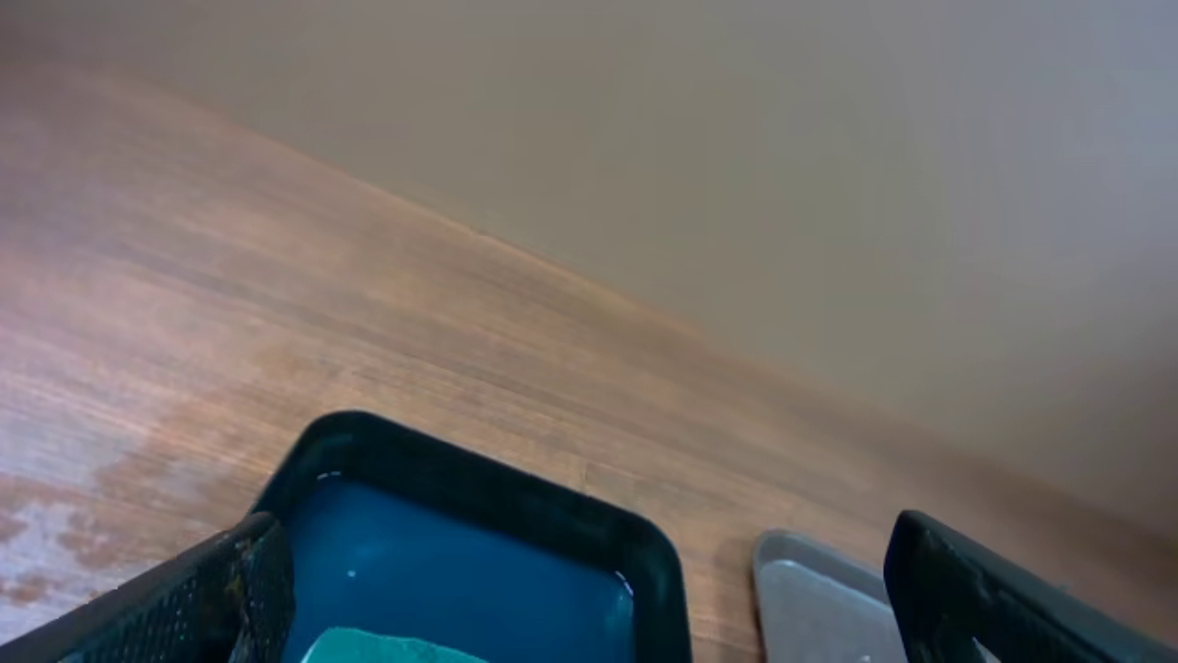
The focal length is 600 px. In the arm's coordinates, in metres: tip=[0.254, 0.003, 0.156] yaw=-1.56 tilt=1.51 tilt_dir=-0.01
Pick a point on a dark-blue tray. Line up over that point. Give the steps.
Dark-blue tray: pixel (477, 498)
Going straight down, the gripper lands: below the image
Offset right in the image ~ 0.010 m
Offset up in the image ~ 0.148 m
Image right, in the arm's axes = (cos(yaw), sin(yaw)) = (cos(-1.56), sin(-1.56)) = (0.011, -1.000)
Image up, in the arm's axes = (-sin(yaw), cos(yaw)) = (1.000, 0.011)
Move = offset right * image right + offset up * image up = 0.010 * (0.011, -1.000) + 0.148 * (1.000, 0.011) = (0.148, -0.008) m
Target = tip + move = (0.254, 0.003) + (0.148, -0.008) = (0.402, -0.005) m
Length of the move = sqrt(0.148**2 + (-0.008)**2) = 0.148 m
Lined up already (within 0.02 m)? 0.148 >= 0.02, so no
